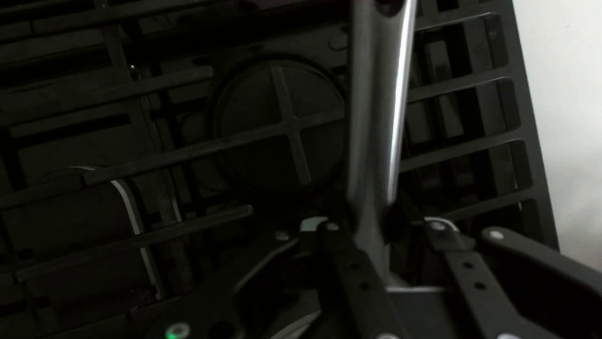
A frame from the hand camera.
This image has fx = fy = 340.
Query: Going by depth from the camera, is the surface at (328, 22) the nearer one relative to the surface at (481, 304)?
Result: No
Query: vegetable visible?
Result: No
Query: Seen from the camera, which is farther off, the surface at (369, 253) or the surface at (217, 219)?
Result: surface at (217, 219)
